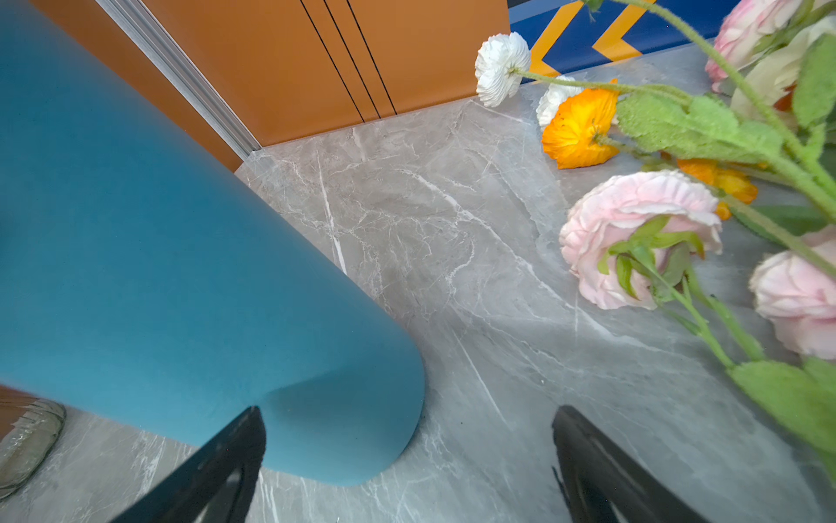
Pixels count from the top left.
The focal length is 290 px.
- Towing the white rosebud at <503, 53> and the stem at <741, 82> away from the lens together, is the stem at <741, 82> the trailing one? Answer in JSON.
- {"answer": "yes"}
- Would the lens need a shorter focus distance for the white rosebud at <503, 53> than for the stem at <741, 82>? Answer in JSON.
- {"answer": "no"}
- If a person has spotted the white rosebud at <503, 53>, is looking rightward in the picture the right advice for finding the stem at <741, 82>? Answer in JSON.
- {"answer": "yes"}
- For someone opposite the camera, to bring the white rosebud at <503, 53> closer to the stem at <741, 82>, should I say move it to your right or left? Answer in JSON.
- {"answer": "left"}
